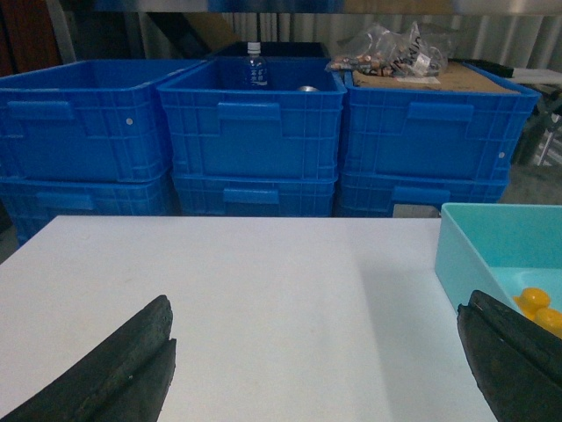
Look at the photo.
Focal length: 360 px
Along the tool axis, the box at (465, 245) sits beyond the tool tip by 249 millimeters.
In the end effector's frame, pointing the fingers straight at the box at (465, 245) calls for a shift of 189 millimeters right and 156 millimeters down.
